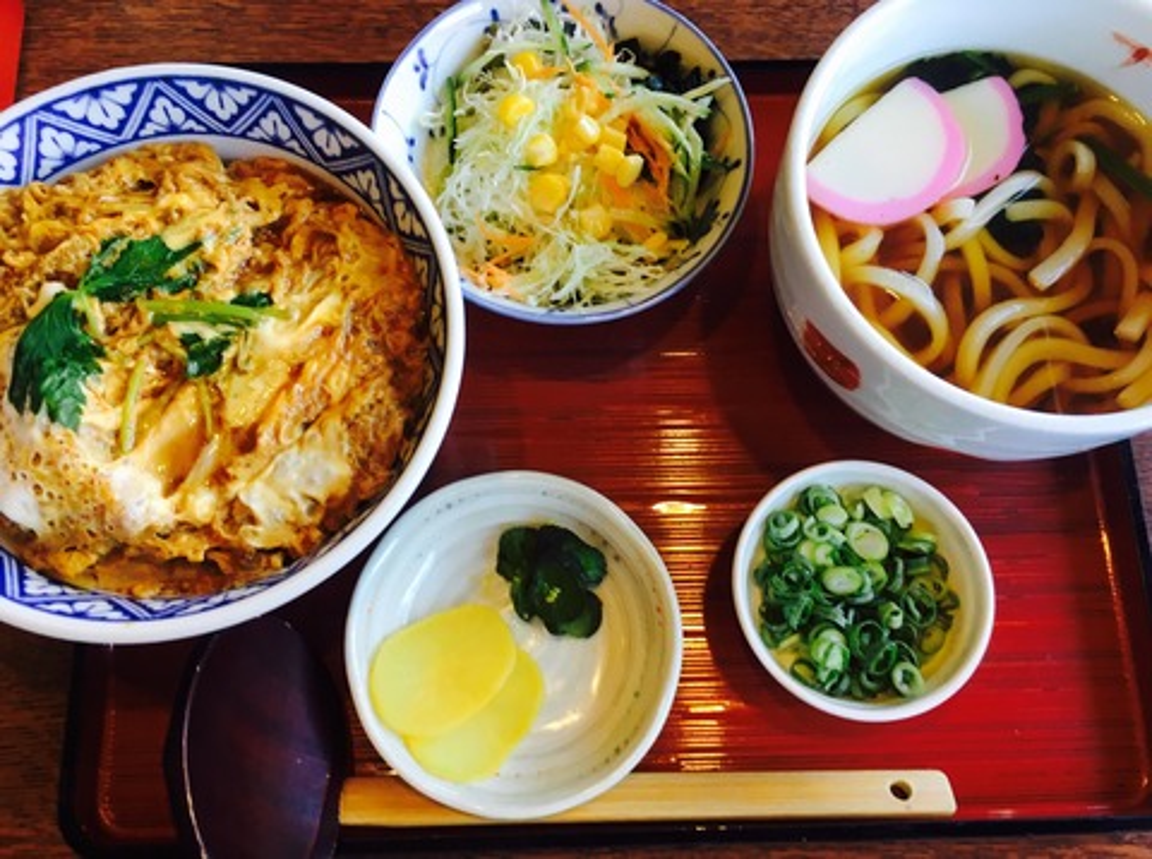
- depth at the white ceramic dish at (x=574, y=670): 19.1 in
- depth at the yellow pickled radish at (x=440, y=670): 18.8 in
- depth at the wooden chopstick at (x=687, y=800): 18.3 in
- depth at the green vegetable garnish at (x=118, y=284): 17.2 in
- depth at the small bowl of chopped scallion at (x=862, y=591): 18.7 in
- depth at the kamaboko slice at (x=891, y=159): 18.8 in
